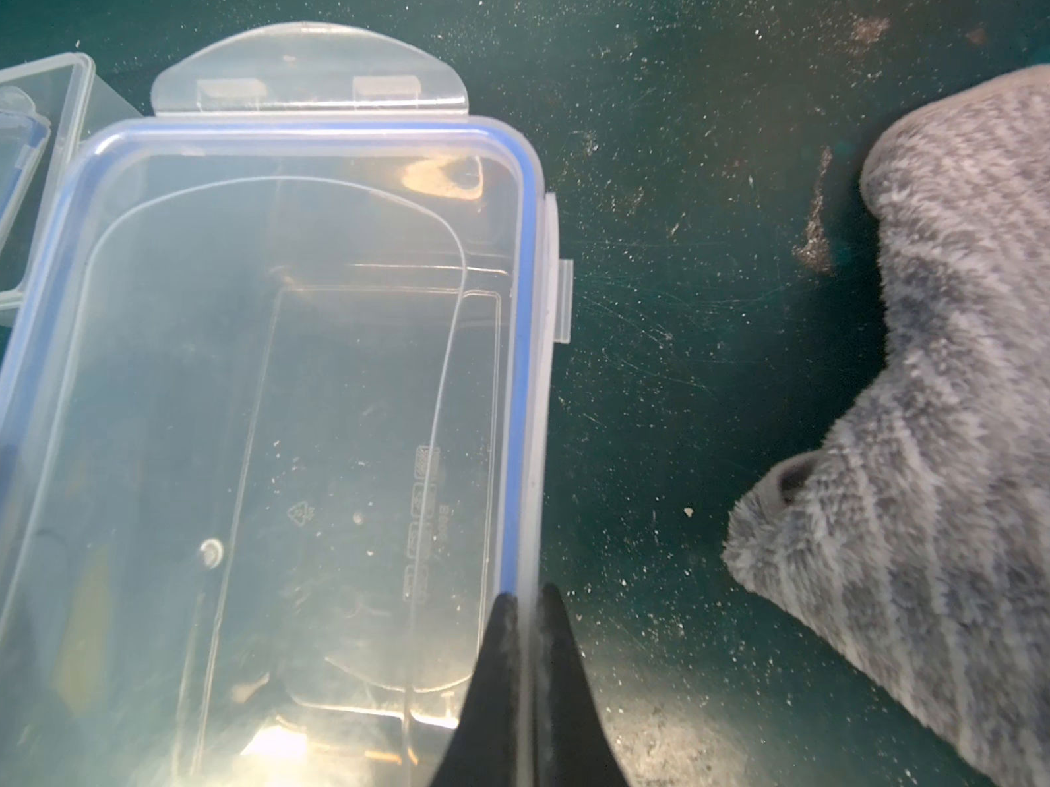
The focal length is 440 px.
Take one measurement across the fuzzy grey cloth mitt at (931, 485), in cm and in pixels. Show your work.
Physical size ≈ 20.0 cm
Edge pixels: (931, 103), (931, 729)
Size in the image = 729 - 103 = 626 px
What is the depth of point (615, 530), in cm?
17.8
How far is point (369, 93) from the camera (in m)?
0.124
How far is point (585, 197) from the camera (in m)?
0.212
